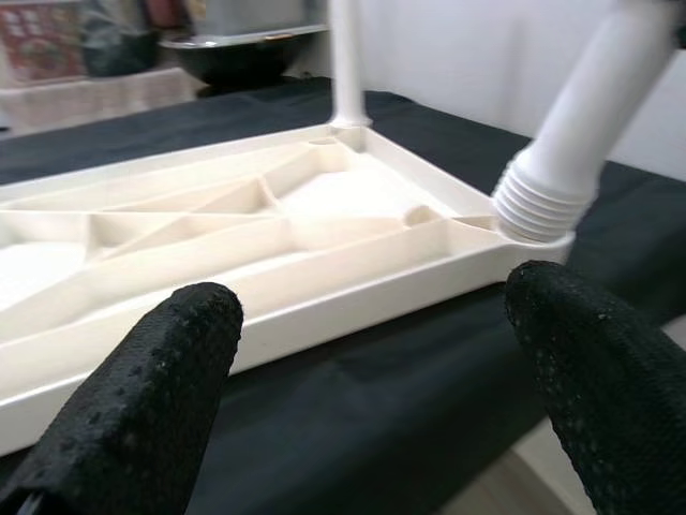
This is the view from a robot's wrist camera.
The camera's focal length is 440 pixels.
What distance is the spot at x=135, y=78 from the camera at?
Depth: 1008 mm.
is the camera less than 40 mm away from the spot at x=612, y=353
No
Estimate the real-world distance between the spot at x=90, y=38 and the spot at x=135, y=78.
~118 mm
